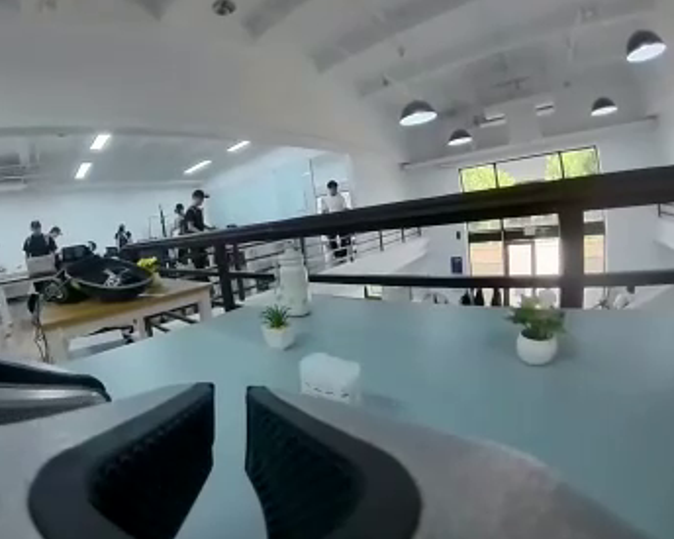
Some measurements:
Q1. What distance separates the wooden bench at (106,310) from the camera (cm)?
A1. Around 97 cm.

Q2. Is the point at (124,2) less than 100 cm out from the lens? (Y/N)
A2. N.

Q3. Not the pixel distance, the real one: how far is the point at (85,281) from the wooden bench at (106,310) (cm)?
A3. Around 25 cm.

